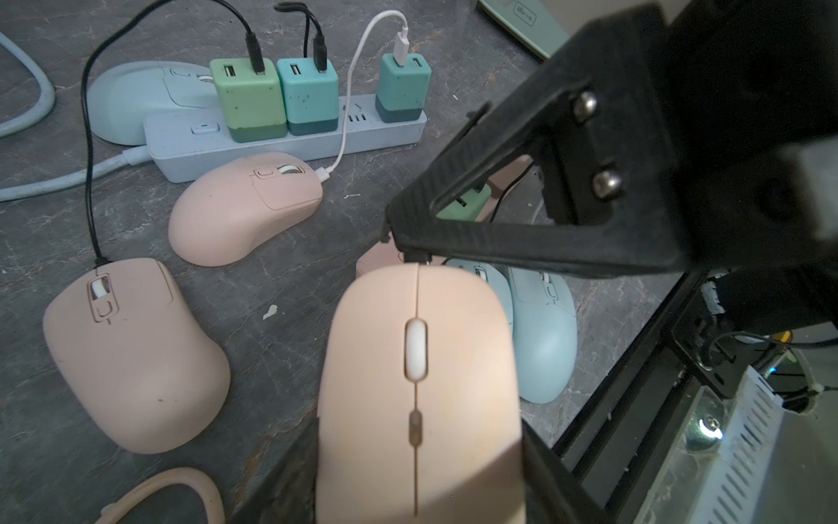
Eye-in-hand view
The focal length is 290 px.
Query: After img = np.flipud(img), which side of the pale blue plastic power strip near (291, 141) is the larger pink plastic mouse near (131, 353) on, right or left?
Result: left
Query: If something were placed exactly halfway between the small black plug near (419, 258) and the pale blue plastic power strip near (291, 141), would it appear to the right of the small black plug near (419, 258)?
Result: no
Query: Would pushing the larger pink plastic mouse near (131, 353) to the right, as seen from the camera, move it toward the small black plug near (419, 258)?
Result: yes
